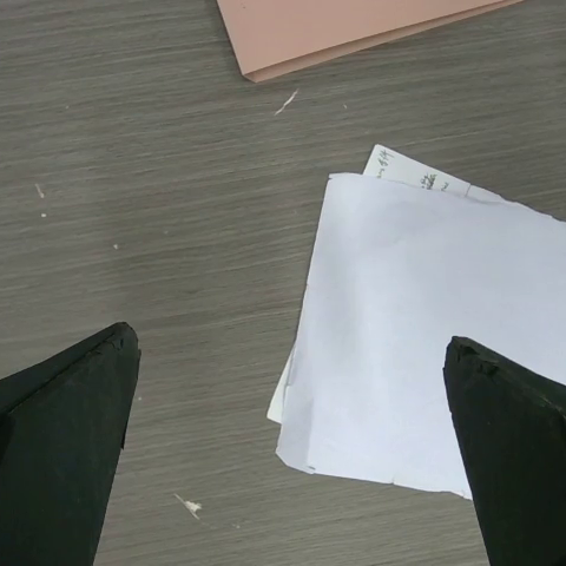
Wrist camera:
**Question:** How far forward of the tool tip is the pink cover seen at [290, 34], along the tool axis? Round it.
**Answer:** 0.28 meters

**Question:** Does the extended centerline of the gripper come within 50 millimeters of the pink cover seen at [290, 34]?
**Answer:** yep

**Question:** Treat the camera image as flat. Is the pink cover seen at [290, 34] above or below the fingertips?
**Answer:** above

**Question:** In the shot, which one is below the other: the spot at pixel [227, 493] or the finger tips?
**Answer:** the spot at pixel [227, 493]

